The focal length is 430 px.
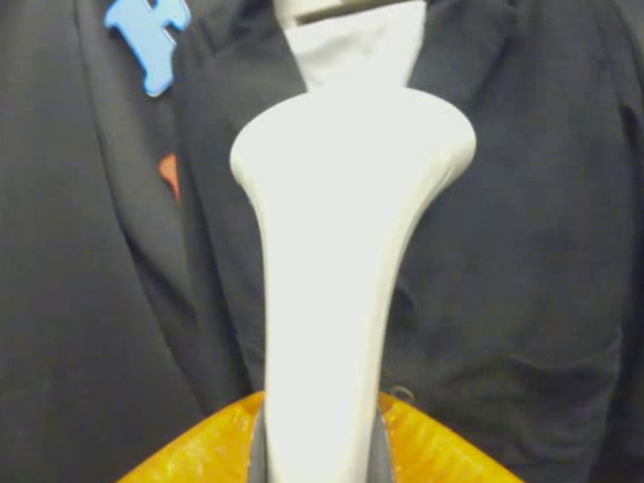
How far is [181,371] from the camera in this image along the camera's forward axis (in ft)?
3.346

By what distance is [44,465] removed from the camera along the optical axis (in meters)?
0.732

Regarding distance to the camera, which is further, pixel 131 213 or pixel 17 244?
pixel 131 213

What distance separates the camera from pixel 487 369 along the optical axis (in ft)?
0.970

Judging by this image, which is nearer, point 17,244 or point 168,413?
point 17,244

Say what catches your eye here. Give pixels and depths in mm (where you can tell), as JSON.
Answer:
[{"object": "black jacket", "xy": [539, 206], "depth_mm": 259}, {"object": "white garment steamer", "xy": [339, 273]}]

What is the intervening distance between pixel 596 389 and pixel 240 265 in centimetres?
32.5

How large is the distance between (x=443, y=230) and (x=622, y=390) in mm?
270

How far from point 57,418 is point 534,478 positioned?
3.184 feet

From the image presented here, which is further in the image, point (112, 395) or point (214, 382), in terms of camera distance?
point (112, 395)

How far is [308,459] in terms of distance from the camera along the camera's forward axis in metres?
0.104

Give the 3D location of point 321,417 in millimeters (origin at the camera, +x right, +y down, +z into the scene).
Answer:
(0, 56, 109)

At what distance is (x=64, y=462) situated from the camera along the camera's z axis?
773 mm

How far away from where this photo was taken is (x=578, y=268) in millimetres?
256

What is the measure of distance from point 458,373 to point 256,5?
37.9cm

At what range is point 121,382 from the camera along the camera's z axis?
903 mm

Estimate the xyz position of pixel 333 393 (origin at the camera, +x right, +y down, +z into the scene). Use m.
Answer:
(0.003, 0.048, 0.113)

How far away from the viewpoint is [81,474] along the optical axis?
0.804m
